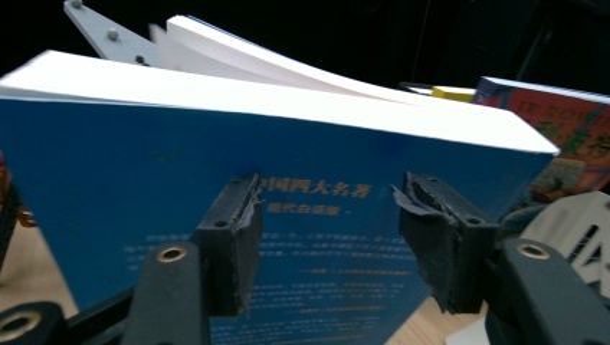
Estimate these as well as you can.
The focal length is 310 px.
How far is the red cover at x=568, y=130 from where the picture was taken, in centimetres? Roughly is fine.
26

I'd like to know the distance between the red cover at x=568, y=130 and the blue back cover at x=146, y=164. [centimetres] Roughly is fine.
31

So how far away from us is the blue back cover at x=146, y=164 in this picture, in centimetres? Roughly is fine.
11

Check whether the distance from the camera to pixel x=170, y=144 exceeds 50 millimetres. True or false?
True

